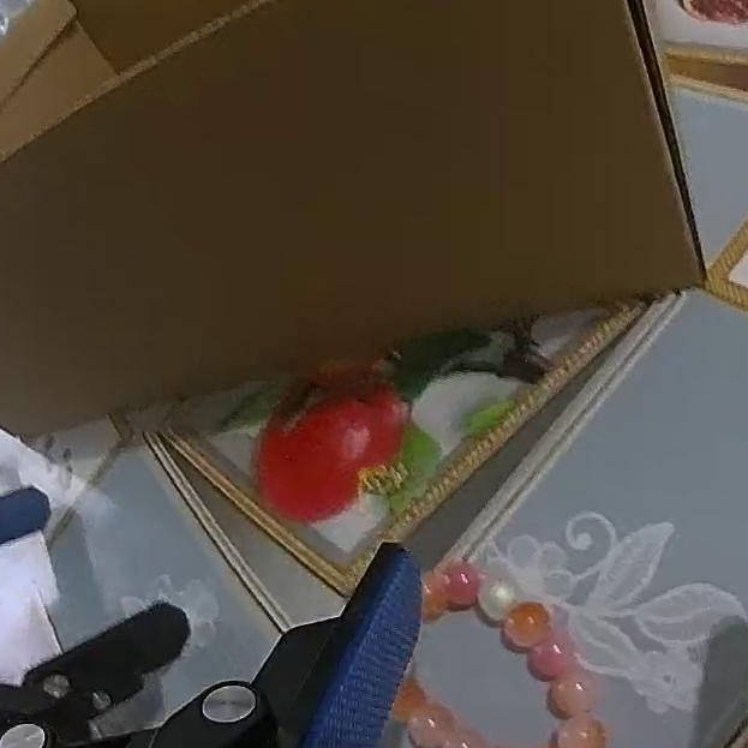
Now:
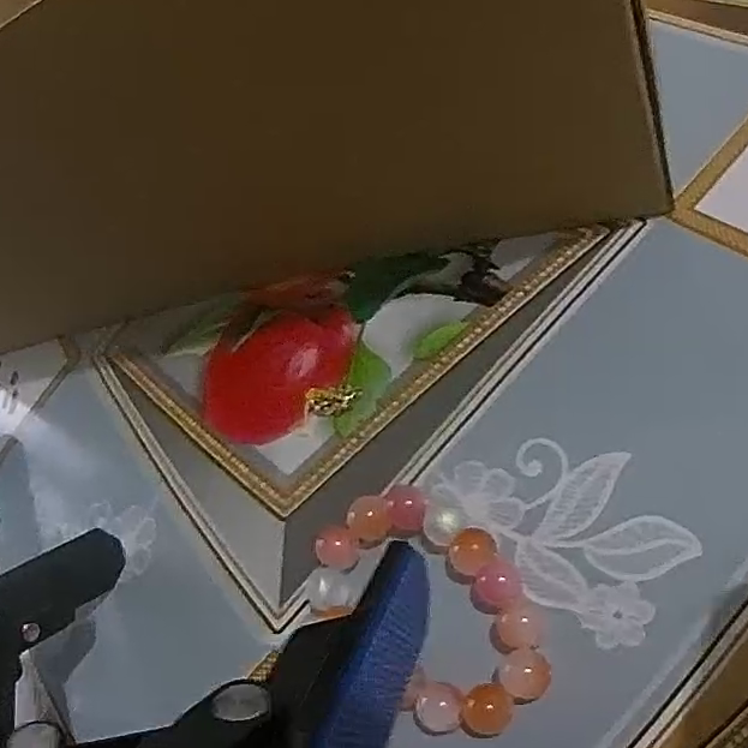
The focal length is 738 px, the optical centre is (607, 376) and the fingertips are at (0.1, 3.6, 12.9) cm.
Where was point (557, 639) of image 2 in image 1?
[611, 704]
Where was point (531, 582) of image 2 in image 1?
[584, 651]
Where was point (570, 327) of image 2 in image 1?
[613, 402]
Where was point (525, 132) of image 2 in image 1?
[559, 217]
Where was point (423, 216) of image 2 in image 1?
[460, 294]
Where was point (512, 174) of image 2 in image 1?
[548, 256]
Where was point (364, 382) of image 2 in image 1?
[415, 460]
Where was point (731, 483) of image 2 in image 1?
out of view
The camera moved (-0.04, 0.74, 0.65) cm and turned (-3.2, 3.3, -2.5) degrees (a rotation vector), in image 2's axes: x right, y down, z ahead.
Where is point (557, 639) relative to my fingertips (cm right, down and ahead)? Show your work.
Same point in image 1: (611, 704)
Lens distortion: too large to triangulate
Depth ≈ 13.6 cm
Right of the camera ≈ -1.0 cm
Down from the camera ≈ 5.1 cm
Offset = (right, down, depth) - fingertips = (-1.0, 5.1, 13.6) - (0.1, 3.6, 12.9) = (-1.1, 1.5, 0.7) cm
If I closed now, would that point be between the fingertips? maybe
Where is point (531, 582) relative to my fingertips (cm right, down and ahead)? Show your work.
Same point in image 1: (584, 651)
Lens distortion: too large to triangulate
Depth ≈ 14.3 cm
Right of the camera = (x - centre x) * depth / focal length = (531 - 607) * 14.3 / 738 = -1.5 cm
Down from the camera = (y - centre y) * depth / focal length = (582 - 376) * 14.3 / 738 = 4.0 cm
Offset = (right, down, depth) - fingertips = (-1.5, 4.0, 14.3) - (0.1, 3.6, 12.9) = (-1.6, 0.4, 1.4) cm
If I closed now, would that point be between the fingertips? maybe
